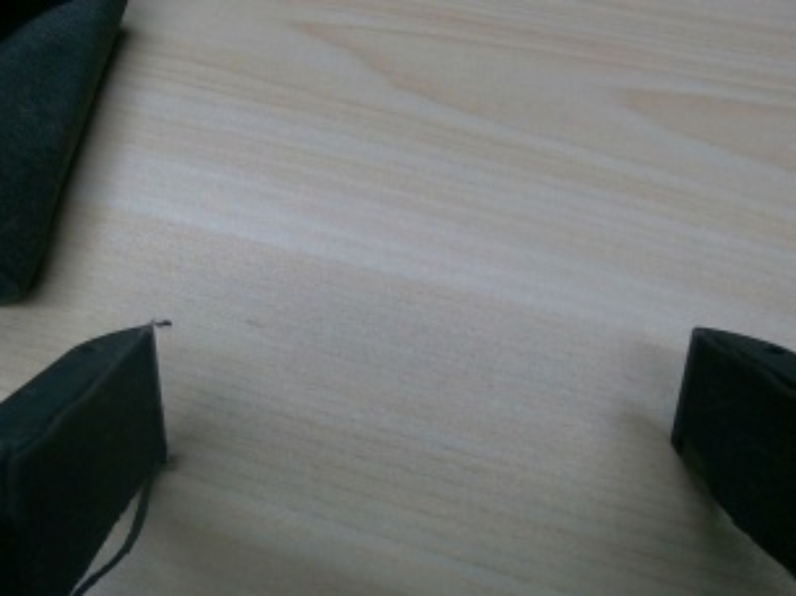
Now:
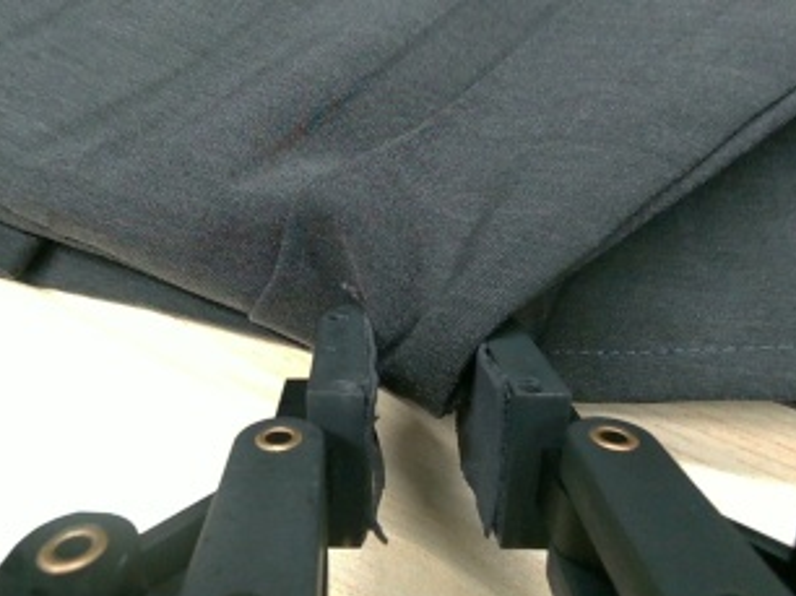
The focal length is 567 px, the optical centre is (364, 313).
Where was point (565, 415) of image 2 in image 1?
on the gripper
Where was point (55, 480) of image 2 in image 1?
out of view
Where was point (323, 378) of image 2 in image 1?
on the gripper
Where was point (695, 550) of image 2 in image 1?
on the gripper
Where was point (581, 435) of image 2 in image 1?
on the gripper
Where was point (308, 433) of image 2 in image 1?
on the gripper
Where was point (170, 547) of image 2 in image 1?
on the gripper
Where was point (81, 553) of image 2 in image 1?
on the gripper
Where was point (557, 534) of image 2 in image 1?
on the gripper
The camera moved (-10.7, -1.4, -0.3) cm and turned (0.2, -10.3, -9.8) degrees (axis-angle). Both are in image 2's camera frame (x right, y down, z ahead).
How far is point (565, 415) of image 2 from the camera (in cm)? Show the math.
Same point in image 1: it moves with the camera, so can't triangulate
Depth: about 7.4 cm
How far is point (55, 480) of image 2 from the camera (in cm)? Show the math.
Same point in image 1: out of view, so can't triangulate
Depth: about 12.1 cm
